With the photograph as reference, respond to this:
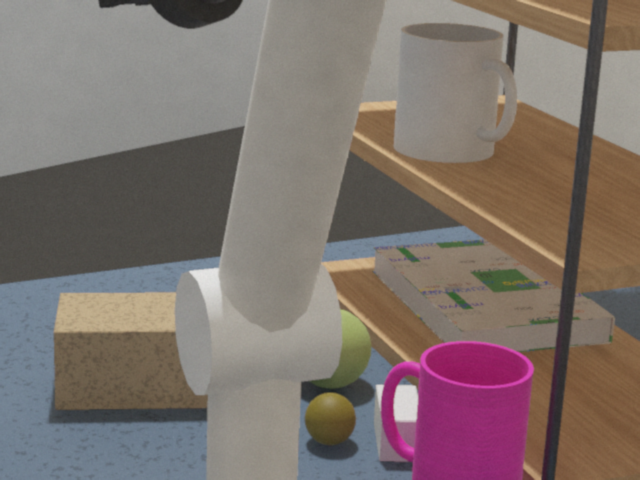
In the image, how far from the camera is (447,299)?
1239 mm

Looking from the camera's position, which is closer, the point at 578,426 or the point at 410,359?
the point at 578,426

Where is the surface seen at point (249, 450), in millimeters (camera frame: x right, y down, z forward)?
(-39, 117, 758)

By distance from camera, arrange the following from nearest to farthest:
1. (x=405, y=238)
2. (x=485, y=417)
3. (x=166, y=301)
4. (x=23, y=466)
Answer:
(x=485, y=417) → (x=23, y=466) → (x=166, y=301) → (x=405, y=238)

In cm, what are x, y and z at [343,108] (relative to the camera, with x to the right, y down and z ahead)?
(1.1, -6.2, 64.2)

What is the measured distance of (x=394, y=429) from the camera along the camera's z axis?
3.248 feet

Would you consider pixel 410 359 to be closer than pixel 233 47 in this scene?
Yes

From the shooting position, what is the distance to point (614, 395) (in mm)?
1122

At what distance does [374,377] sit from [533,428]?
16.8cm

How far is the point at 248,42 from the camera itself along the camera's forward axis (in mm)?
5418

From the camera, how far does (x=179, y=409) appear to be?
1100 mm

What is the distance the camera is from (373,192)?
186.07 inches

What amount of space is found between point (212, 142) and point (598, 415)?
4252 mm

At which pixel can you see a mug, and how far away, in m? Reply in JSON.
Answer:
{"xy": [464, 413], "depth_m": 0.905}

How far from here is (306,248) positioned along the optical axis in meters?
0.70

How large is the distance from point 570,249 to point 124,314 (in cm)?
38.5

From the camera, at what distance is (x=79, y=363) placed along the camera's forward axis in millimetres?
1077

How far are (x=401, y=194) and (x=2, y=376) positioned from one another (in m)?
3.63
